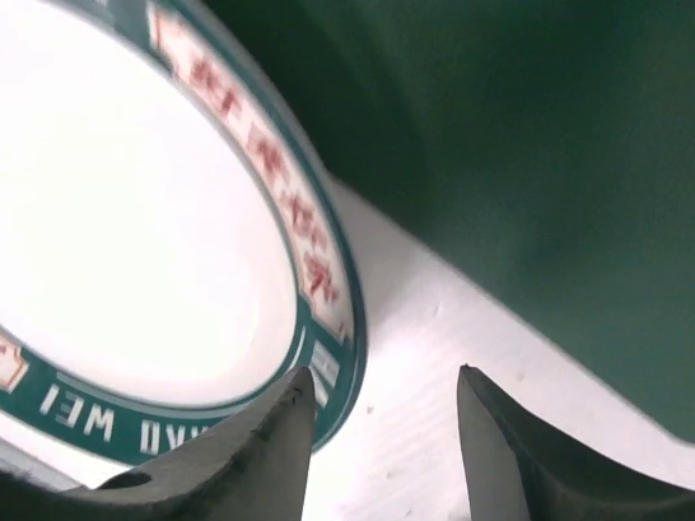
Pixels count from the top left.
**Question:** Camera-to-dark green placemat at x=649, y=158 range in millimetres? Tell me briefly.
**Answer:** About 128 mm.

**Question:** Do I correct left or right to get aligned with the lettered plate at x=102, y=260? Tell me briefly.
**Answer:** Left for the lettered plate at x=102, y=260.

**Question:** Is the gripper currently to the right of the dark green placemat at x=649, y=158, so that it must move left?
**Answer:** no

**Question:** Distance from the jaw tips to the lettered plate at x=102, y=260 along the approach axis in millimetres? Tell me briefly.
**Answer:** Roughly 55 mm ahead of the tips.

